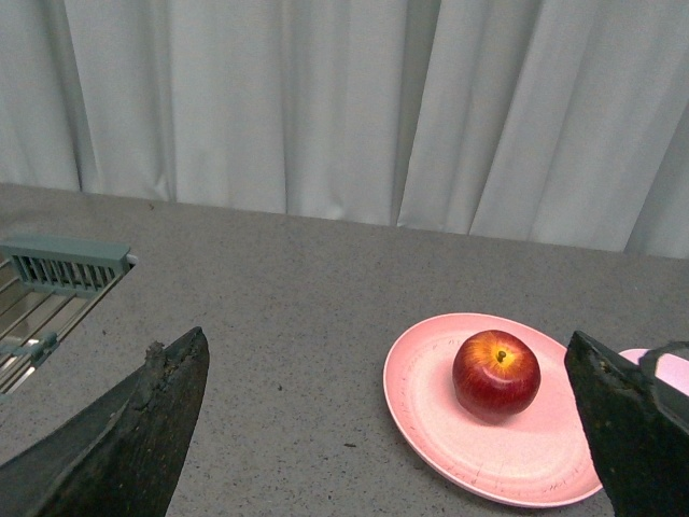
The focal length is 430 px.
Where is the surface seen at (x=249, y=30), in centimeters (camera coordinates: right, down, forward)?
(-13.9, -34.3, 62.5)

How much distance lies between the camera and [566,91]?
0.60 m

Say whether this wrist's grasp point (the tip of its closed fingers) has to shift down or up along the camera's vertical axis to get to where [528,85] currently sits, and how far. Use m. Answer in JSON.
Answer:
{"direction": "up", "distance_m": 0.271}

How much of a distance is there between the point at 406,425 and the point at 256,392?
0.15m

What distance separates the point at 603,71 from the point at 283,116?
474 millimetres

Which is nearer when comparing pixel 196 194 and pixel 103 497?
pixel 103 497

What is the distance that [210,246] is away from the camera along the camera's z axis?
2.221 ft

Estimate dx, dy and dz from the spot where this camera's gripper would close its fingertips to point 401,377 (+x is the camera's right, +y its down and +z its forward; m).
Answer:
(0.049, 0.099, 0.349)

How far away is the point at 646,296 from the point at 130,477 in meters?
0.74

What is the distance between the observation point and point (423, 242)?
71.9 cm

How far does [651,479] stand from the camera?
7.5cm

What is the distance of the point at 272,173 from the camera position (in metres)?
0.75

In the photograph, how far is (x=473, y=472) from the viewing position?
1.234 feet

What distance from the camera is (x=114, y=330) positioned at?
0.51m

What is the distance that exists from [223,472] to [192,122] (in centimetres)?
56.1

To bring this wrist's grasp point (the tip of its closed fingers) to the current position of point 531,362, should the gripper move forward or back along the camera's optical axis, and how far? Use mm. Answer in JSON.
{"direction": "forward", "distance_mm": 293}

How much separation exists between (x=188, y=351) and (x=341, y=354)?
415 mm

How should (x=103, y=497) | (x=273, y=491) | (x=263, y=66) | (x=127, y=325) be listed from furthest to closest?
1. (x=263, y=66)
2. (x=127, y=325)
3. (x=273, y=491)
4. (x=103, y=497)

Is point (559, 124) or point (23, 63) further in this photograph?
point (23, 63)

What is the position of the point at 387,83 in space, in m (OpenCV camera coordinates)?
(0.063, -0.269, 0.634)

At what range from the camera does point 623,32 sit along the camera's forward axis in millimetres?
570

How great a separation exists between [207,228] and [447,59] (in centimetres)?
45.5

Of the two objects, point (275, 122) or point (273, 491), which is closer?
point (273, 491)

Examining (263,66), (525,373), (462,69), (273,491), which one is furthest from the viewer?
(263,66)

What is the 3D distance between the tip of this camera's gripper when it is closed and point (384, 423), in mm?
346

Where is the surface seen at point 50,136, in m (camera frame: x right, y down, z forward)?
(-0.527, -0.231, 0.762)

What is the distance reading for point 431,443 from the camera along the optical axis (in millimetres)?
397
